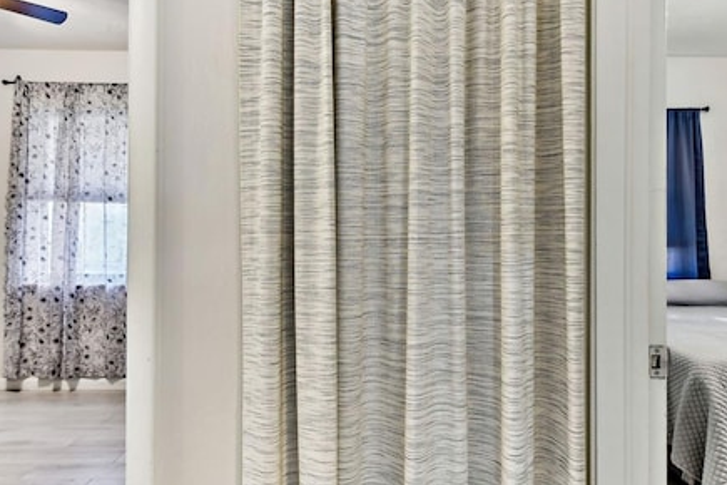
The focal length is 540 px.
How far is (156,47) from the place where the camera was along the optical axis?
1.12 meters

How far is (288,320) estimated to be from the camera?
1112mm

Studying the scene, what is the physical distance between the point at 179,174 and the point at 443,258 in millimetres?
570

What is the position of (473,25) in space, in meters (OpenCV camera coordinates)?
(0.23, -0.45, 1.09)

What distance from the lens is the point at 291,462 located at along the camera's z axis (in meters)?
1.11

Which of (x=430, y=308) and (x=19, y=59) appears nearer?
(x=430, y=308)

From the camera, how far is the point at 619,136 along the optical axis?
3.48 feet

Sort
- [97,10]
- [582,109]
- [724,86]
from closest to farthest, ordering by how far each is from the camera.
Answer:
[582,109]
[97,10]
[724,86]

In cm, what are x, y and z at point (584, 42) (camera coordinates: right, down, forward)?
(45, -40, 105)

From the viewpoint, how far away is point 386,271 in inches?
44.0

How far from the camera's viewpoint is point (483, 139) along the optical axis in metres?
1.10

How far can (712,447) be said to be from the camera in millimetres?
1957

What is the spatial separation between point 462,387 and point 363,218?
394 mm

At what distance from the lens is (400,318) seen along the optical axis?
1.12m

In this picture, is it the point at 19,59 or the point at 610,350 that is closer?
the point at 610,350

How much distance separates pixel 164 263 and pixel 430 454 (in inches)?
26.1

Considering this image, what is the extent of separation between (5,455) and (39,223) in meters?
1.84

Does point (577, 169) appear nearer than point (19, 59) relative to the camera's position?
Yes

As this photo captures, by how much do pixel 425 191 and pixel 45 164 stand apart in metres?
4.15

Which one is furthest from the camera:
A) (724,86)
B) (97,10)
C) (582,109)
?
(724,86)

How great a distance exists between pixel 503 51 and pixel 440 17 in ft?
0.48

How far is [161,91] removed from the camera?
1.13 meters

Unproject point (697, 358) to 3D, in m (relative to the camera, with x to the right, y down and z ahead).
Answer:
(1.39, 0.48, 2.17)
